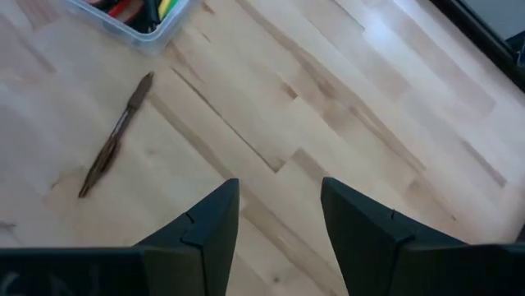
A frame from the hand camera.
The separation between the fingertips and the brown pen measures 227 millimetres.
